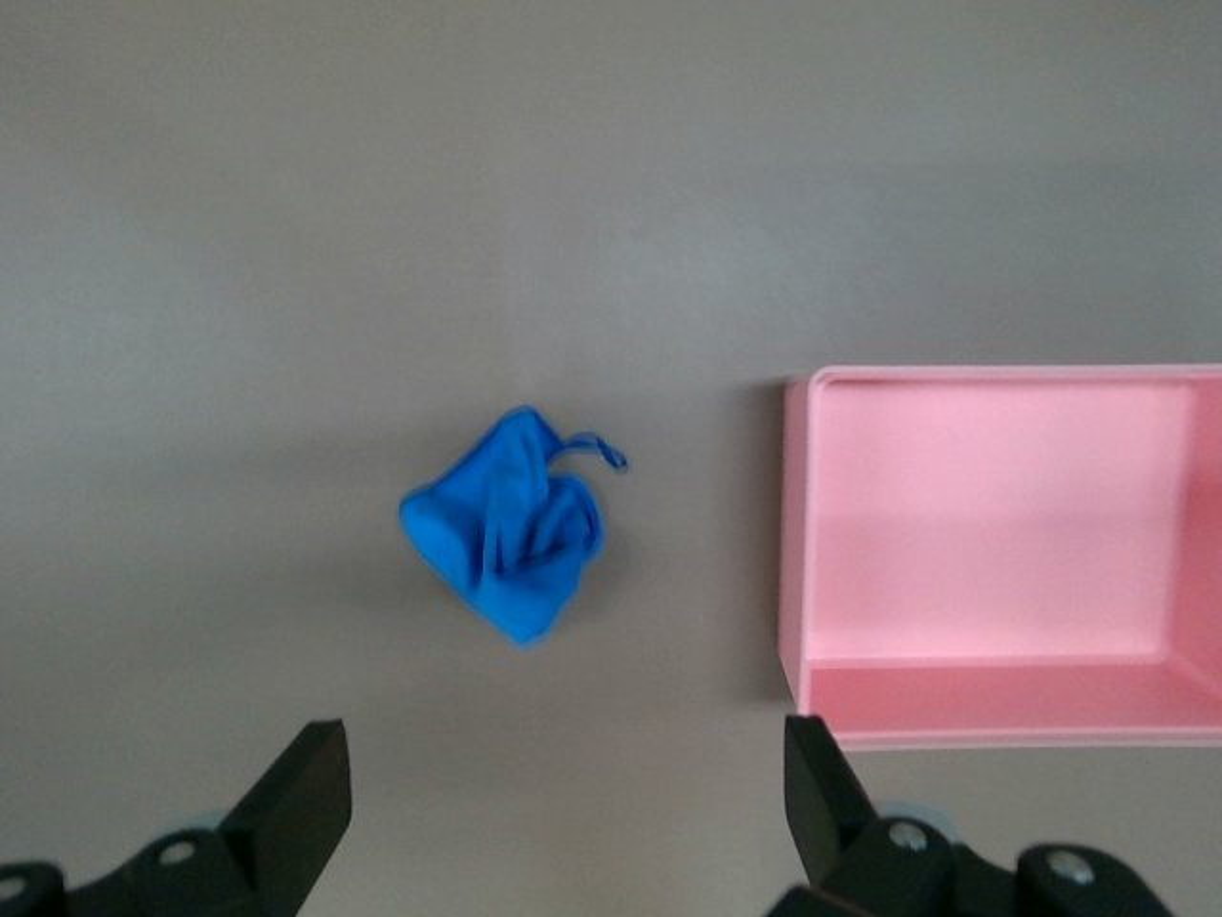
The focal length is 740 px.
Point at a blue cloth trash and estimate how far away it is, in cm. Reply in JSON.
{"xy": [506, 530], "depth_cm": 50.0}
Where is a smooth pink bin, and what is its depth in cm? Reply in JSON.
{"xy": [1003, 533], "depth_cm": 55.4}
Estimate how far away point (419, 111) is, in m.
0.51
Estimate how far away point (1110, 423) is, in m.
0.54
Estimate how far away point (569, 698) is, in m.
0.57
